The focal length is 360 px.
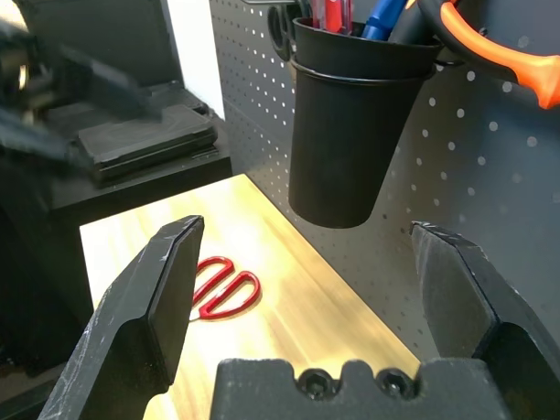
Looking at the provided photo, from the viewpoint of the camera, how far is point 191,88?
1351 millimetres

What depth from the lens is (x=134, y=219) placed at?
588mm

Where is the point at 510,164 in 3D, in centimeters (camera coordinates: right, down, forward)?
(14.3, -2.8, 22.4)

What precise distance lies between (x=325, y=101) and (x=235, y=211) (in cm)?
41.8

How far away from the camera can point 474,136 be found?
241 mm

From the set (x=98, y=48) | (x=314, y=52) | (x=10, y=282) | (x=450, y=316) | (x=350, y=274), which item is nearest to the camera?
(x=450, y=316)

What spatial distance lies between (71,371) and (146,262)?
0.031m

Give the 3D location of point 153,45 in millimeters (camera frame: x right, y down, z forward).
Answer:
(-488, -634, 1388)

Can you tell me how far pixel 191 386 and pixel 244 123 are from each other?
407 millimetres

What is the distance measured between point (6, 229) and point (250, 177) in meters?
0.539

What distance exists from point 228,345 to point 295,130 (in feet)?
0.891

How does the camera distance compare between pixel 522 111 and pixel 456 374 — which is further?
pixel 522 111

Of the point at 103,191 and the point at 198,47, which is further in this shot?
the point at 198,47

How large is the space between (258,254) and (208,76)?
0.784m

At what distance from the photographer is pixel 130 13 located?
51.24 inches

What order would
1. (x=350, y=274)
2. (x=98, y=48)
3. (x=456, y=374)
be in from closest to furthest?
(x=456, y=374) < (x=350, y=274) < (x=98, y=48)

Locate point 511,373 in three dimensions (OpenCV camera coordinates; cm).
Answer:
(5.1, 3.6, 7.9)

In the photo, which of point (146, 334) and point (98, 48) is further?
point (98, 48)

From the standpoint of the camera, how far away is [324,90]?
19.8 centimetres

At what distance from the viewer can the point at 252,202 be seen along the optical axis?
61.9cm

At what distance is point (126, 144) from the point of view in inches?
36.19

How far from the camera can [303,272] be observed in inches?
19.28

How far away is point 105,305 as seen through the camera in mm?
79
